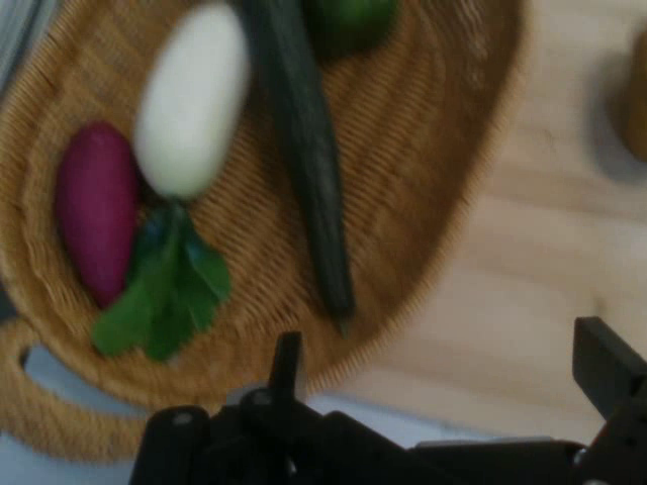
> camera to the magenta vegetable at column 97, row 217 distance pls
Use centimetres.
35.8 centimetres
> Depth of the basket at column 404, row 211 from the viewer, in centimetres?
38.6 centimetres
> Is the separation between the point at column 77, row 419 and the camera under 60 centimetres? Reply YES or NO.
YES
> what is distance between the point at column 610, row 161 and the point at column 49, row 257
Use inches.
14.1 inches
